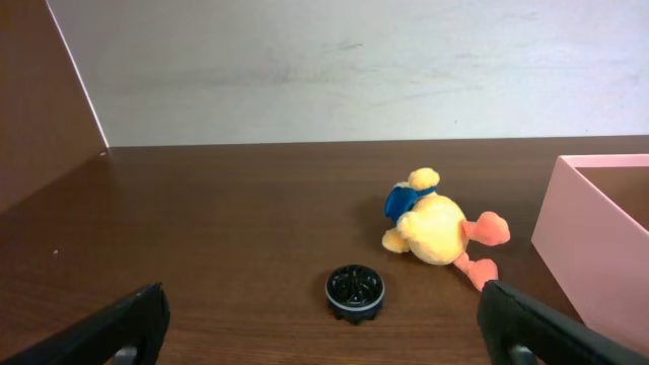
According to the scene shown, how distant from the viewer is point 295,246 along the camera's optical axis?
376 mm

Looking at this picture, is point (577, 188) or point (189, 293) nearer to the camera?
point (577, 188)

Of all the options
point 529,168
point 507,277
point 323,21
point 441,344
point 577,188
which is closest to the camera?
point 441,344

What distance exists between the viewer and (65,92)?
1.928 ft

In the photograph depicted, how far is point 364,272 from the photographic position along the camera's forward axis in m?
0.302

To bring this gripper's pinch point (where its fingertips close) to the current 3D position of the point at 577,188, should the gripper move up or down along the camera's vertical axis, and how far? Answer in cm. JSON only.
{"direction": "up", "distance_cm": 3.0}

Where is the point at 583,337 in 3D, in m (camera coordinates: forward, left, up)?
(0.061, -0.049, -0.029)

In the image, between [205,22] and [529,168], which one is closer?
[529,168]

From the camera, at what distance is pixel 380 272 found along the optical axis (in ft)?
1.092

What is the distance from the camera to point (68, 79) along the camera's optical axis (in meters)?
0.594

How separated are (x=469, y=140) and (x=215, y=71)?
471 mm

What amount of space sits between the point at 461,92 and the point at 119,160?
2.099ft

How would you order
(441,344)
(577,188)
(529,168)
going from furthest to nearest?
1. (529,168)
2. (577,188)
3. (441,344)

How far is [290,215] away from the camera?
16.91 inches

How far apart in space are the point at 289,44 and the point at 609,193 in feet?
1.558

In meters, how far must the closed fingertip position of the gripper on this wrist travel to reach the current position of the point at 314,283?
0.239

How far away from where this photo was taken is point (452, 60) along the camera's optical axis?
534mm

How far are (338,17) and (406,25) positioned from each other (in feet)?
0.354

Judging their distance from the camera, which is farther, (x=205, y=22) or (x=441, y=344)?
(x=205, y=22)

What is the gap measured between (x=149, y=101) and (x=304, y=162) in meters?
0.332

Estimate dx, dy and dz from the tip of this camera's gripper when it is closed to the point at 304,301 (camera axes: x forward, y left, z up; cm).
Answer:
(21.2, 1.9, -7.7)

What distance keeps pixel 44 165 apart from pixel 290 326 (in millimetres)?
543

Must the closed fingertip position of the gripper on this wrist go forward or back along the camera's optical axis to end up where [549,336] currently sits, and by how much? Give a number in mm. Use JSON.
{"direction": "back", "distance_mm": 29}

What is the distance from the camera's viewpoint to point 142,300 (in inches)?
3.28

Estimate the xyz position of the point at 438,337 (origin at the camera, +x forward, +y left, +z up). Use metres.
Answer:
(0.266, -0.092, -0.125)

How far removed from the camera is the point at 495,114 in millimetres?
572

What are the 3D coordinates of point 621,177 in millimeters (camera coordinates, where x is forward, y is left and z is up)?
(305, -277, 5)
